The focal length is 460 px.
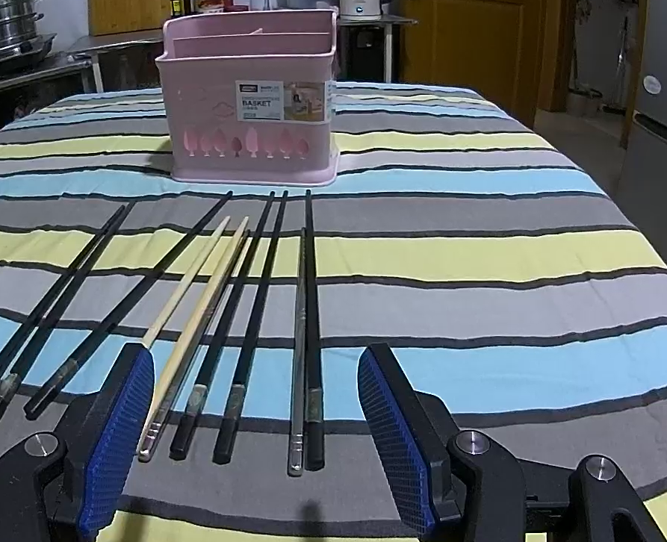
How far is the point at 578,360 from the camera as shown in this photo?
0.220m

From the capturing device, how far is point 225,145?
36.6 centimetres

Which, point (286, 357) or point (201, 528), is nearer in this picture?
point (201, 528)

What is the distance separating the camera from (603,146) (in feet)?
8.547

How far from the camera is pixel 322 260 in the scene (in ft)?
0.948

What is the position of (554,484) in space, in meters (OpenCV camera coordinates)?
(0.045, 0.041, 0.075)

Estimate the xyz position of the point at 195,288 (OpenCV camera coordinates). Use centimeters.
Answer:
(-8.2, 1.1, 26.5)

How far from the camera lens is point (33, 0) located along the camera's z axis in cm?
108.2

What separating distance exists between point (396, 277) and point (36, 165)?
1.309ft

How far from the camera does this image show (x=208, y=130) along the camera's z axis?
35.8cm

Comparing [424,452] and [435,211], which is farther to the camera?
[435,211]

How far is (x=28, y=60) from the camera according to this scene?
104.9 centimetres

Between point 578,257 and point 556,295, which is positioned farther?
point 578,257

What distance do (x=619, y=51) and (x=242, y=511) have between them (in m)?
4.345

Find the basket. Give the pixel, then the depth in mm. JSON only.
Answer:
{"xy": [249, 97], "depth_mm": 337}

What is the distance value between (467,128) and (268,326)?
1.199ft

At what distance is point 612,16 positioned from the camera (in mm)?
2970

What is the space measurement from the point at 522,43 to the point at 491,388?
210.0cm
